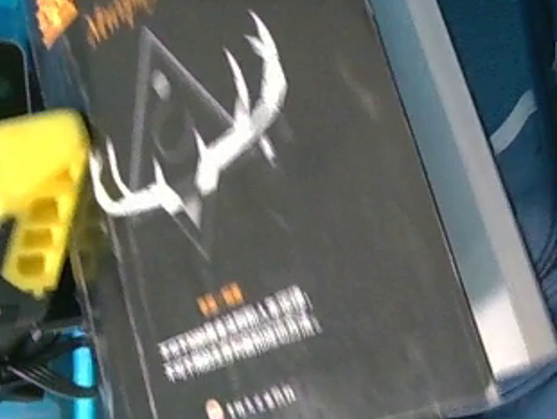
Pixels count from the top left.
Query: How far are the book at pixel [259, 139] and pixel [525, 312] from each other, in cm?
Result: 8.0 centimeters
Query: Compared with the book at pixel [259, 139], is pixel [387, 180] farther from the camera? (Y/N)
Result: N
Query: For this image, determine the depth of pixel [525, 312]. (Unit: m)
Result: 0.144 meters
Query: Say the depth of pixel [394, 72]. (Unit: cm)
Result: 15.6 centimeters
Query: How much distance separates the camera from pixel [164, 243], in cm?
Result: 21.3 centimeters
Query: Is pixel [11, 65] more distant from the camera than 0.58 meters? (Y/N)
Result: N
